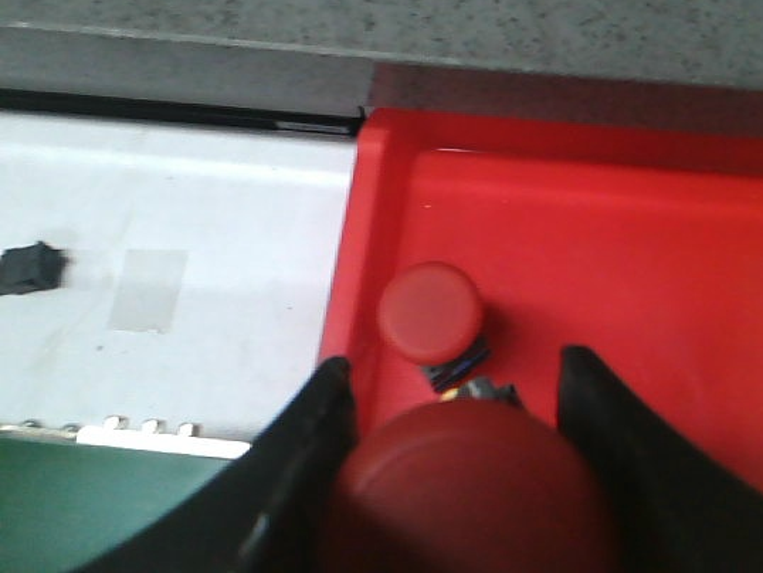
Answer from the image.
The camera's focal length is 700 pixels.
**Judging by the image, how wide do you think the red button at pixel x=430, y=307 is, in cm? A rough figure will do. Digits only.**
4

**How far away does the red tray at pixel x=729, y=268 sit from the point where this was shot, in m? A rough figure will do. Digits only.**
0.33

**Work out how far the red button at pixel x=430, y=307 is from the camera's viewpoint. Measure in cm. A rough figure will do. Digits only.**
25

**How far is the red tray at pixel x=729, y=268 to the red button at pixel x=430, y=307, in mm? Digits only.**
158

